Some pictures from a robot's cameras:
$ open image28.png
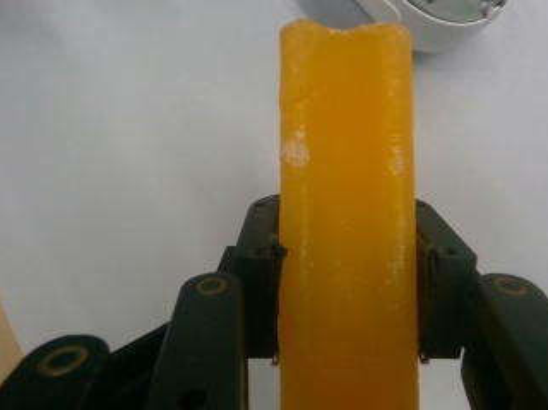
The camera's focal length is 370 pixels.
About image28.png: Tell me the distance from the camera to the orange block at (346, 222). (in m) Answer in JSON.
{"result_m": 0.08}
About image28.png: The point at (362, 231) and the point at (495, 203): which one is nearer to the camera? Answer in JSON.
{"result": "point at (362, 231)"}
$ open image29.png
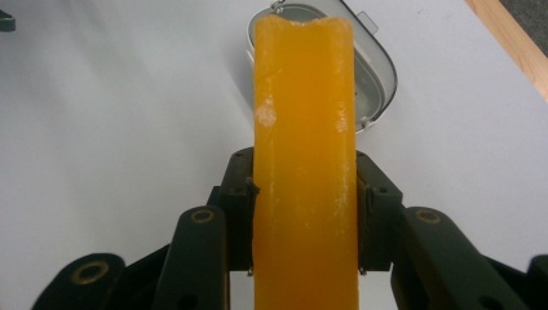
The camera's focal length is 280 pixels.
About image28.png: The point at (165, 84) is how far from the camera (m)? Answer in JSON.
{"result_m": 0.24}
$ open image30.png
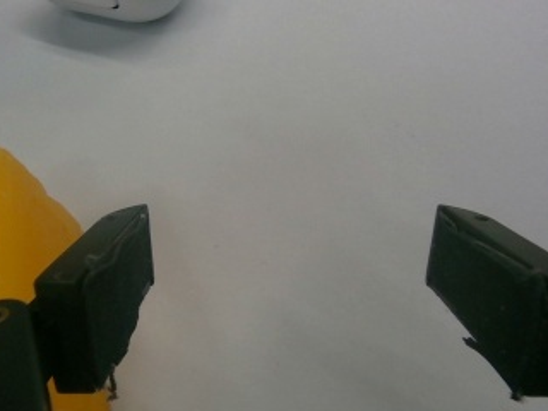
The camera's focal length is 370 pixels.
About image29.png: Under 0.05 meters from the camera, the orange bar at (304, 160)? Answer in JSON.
{"result": false}
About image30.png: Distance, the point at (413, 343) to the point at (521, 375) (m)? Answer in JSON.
{"result_m": 0.09}
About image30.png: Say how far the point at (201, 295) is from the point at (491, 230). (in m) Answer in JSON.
{"result_m": 0.12}
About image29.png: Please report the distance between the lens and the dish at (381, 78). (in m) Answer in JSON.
{"result_m": 0.21}
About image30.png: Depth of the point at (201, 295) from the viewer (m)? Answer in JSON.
{"result_m": 0.17}
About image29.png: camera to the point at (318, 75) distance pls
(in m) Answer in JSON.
{"result_m": 0.09}
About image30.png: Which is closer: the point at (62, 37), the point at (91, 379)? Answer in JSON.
{"result": "point at (91, 379)"}
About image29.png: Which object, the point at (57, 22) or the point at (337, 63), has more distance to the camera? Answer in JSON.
{"result": "point at (57, 22)"}
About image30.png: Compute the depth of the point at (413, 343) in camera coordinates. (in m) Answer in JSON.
{"result_m": 0.15}
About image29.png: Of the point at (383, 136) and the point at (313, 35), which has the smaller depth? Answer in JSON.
{"result": "point at (313, 35)"}
